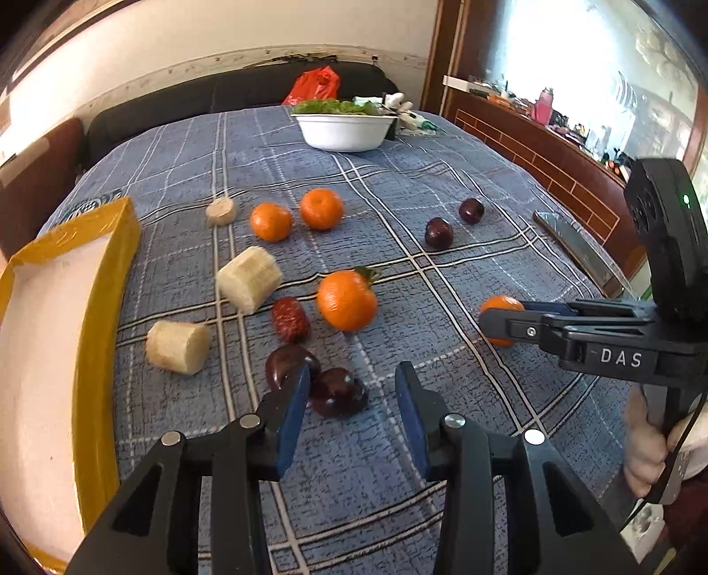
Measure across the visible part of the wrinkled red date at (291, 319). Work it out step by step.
Actual size ≈ 2.1 cm
Endpoints: (274, 327), (306, 314)
Size in the image = √((306 - 274)² + (327 - 314)²) = 35 px
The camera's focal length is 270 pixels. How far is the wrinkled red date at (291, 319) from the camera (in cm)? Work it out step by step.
Depth = focal length · actual size / size in the image = 270 · 2.1 / 35 = 16.2 cm
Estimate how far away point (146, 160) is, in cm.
34.7
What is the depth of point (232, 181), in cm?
28.2
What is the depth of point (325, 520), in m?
0.095
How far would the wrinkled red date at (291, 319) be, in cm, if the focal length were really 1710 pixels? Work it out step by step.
Depth = focal length · actual size / size in the image = 1710 · 2.1 / 35 = 102.6 cm
